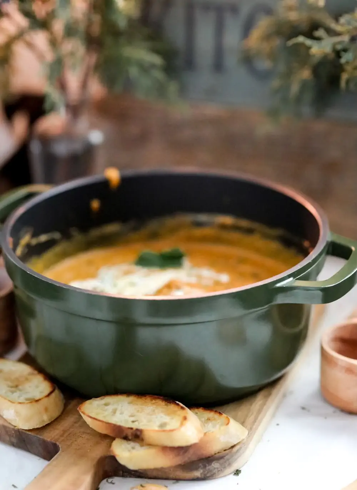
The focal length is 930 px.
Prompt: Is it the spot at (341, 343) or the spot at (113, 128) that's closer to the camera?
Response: spot at (341, 343)

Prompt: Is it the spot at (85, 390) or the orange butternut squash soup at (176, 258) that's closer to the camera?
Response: spot at (85, 390)

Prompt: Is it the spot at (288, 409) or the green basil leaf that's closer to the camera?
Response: spot at (288, 409)

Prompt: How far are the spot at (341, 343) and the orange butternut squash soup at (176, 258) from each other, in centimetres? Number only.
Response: 15.7

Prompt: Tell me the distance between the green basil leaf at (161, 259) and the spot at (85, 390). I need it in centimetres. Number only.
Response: 15.1

